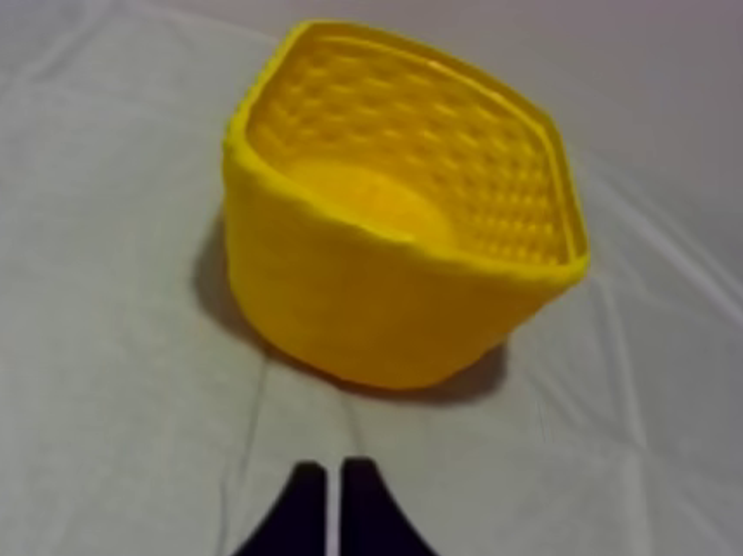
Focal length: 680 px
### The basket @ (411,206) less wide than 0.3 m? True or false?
true

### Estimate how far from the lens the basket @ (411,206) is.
18.1 in

